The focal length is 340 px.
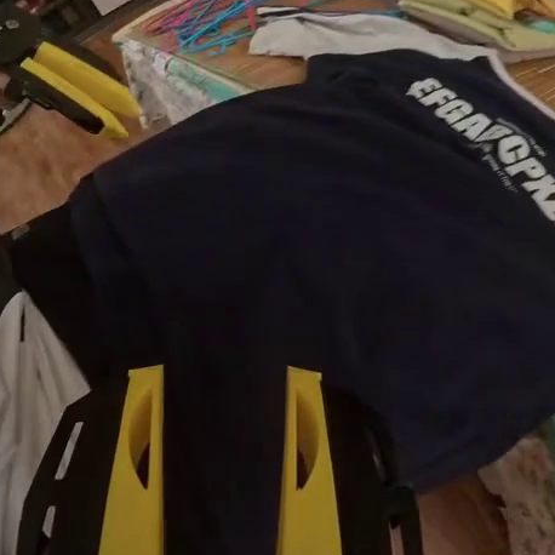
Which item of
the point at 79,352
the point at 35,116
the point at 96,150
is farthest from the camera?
the point at 35,116

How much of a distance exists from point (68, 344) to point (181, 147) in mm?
201

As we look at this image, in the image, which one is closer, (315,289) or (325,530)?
(325,530)

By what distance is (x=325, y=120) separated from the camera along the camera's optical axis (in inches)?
13.28

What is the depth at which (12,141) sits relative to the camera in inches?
66.46

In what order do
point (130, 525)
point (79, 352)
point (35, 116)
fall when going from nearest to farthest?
point (130, 525) < point (79, 352) < point (35, 116)

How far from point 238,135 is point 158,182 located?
0.090m

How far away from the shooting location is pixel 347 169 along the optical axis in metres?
0.305

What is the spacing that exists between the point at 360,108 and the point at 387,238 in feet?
0.567

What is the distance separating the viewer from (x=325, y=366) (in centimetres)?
21.8

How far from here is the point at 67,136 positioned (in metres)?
1.510

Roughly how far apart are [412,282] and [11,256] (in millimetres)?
339

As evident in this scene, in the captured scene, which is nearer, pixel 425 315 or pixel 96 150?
pixel 425 315

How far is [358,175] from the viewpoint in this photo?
0.303 metres

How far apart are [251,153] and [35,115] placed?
7.446 feet

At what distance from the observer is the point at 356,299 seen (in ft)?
0.792

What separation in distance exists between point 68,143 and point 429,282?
179.4 cm

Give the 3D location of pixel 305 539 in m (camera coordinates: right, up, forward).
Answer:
(0.008, -0.052, 0.055)

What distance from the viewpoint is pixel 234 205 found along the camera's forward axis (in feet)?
0.869

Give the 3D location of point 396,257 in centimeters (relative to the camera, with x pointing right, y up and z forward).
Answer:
(9.3, 1.8, 26.7)

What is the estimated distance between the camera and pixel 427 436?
0.215 metres

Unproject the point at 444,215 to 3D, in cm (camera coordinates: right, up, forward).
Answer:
(15.1, 6.2, 29.9)

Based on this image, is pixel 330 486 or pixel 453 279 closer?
pixel 330 486
